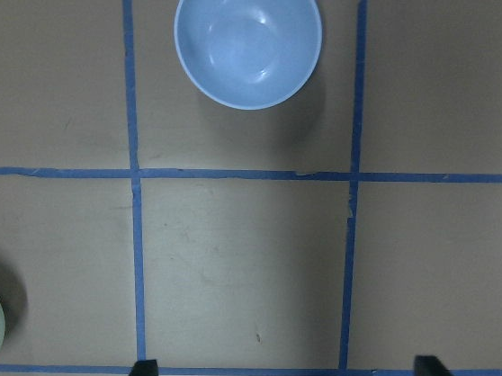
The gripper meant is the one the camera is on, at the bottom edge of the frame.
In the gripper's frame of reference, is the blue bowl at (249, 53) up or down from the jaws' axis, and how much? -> Up: 19.5 centimetres.
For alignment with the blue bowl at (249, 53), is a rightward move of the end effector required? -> No.
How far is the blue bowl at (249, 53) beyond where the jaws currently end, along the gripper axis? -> About 29.3 centimetres.
